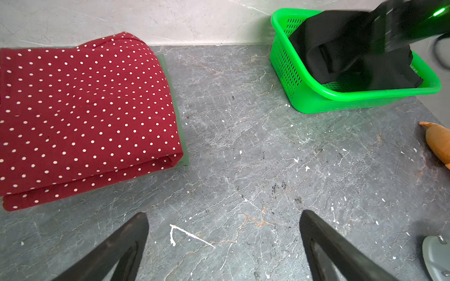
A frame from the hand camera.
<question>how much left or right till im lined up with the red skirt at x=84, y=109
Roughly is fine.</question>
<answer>18 centimeters to the left</answer>
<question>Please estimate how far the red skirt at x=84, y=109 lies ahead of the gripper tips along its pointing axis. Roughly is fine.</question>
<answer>13 centimeters</answer>
